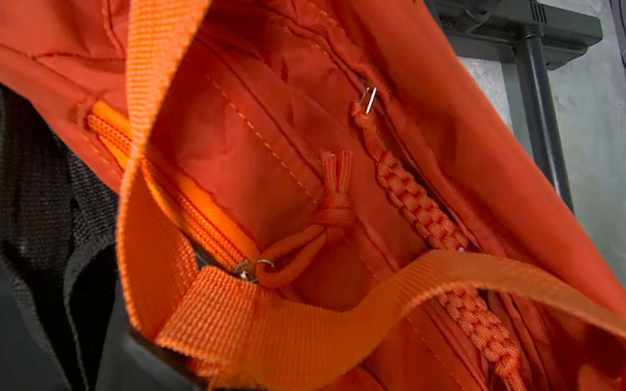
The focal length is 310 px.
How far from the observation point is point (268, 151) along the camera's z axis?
11.3 cm

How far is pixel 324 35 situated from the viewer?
124 millimetres

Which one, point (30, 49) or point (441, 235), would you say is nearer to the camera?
point (30, 49)

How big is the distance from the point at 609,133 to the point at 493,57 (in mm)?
226

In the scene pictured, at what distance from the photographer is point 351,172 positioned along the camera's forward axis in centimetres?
13.0

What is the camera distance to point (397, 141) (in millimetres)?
136

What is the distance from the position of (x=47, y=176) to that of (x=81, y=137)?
24 mm

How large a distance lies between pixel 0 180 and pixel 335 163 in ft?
0.35

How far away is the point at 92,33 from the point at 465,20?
0.25m

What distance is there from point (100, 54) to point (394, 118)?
0.350 feet

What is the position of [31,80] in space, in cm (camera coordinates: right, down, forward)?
(-7.5, -2.9, 7.6)

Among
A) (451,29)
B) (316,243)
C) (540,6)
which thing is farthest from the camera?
(540,6)

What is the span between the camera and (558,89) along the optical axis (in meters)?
0.38

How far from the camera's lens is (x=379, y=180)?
136 mm

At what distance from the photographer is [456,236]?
0.450 feet

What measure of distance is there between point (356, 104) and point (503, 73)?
0.860 feet

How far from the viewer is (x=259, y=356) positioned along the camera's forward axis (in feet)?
0.24

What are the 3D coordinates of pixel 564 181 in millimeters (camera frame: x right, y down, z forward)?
(209, -11, 288)

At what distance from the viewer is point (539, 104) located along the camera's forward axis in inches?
11.51

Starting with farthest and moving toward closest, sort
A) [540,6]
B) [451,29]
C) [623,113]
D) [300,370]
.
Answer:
[623,113] → [540,6] → [451,29] → [300,370]

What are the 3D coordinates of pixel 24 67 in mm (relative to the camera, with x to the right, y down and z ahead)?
(-77, -32, 76)

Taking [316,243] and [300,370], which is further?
[316,243]

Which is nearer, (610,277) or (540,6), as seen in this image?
(610,277)
